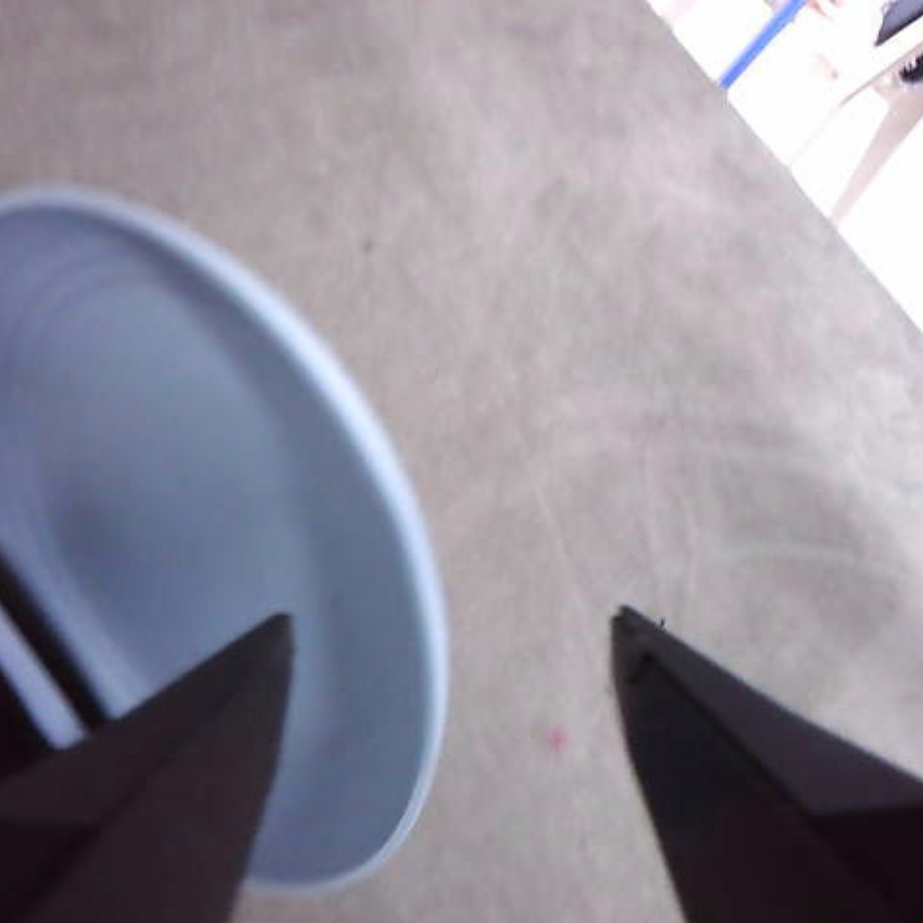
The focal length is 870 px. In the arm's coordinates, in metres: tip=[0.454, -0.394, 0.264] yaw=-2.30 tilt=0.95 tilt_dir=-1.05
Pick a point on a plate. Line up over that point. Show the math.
Plate: at (152, 483)
Where the gripper would land: (188, 857)
Error right in the picture ~ -0.040 m
Error up in the picture ~ 0.087 m
Picture right, in the arm's axes = (cos(yaw), sin(yaw)) = (cos(-2.30), sin(-2.30)) = (-0.666, -0.746)
Picture up, in the arm's axes = (-sin(yaw), cos(yaw)) = (0.746, -0.666)
Move = error right * picture right + error up * picture up = -0.040 * (-0.666, -0.746) + 0.087 * (0.746, -0.666) = (0.092, -0.028) m
Goal = tip + move = (0.454, -0.394) + (0.092, -0.028) = (0.546, -0.422) m
Distance to move = sqrt(0.092**2 + (-0.028)**2) = 0.096 m
Lined up to begin with (within 0.02 m)? 0.096 >= 0.02, so no
